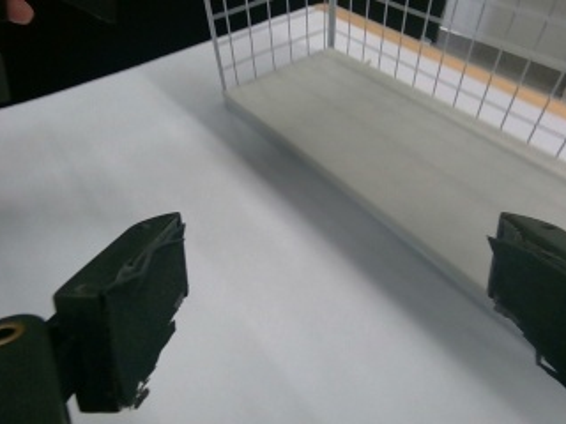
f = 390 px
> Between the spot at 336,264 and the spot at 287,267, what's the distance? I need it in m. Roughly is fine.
0.04 m.
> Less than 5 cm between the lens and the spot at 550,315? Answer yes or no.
No.
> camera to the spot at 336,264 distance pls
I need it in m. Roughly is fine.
0.27 m.
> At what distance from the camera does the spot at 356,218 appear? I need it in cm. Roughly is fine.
30 cm.
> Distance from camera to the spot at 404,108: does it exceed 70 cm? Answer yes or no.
No.
